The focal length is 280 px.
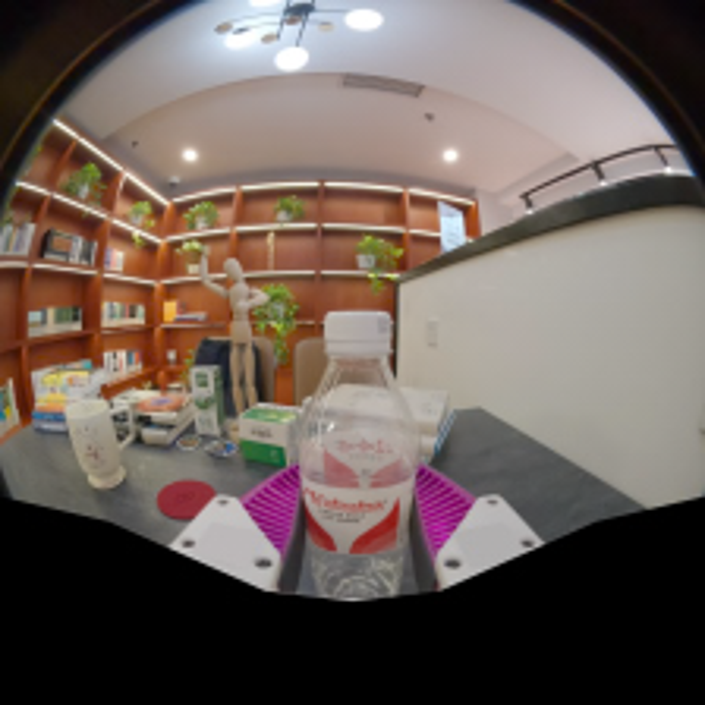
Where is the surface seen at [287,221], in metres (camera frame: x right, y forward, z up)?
(-0.570, 2.168, 1.130)

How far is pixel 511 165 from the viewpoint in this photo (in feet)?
5.603

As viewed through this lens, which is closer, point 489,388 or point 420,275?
point 489,388

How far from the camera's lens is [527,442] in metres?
0.414

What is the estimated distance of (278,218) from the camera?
217.3 cm

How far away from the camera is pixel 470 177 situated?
81.85 inches

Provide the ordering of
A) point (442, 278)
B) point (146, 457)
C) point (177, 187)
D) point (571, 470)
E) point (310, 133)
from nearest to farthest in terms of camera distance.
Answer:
point (571, 470), point (146, 457), point (442, 278), point (310, 133), point (177, 187)

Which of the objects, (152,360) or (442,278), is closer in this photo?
(442,278)

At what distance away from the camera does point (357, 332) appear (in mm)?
110

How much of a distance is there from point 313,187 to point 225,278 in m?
1.173

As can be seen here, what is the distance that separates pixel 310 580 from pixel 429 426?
26.1 centimetres

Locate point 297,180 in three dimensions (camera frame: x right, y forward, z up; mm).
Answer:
(-510, 2126, 1555)

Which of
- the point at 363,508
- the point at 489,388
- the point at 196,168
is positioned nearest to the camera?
the point at 363,508

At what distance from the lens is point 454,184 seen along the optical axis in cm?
224.6

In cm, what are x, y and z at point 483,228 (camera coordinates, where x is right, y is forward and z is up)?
(124.3, 223.8, 118.3)

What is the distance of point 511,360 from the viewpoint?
0.528 meters

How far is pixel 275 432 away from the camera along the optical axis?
1.220 feet

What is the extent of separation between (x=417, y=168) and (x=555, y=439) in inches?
98.24

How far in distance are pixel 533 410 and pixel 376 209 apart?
2445 mm

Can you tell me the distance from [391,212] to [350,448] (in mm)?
2719

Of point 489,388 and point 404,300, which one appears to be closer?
point 489,388

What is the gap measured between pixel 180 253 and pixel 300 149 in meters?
1.532

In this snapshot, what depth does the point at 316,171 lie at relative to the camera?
213.6 cm
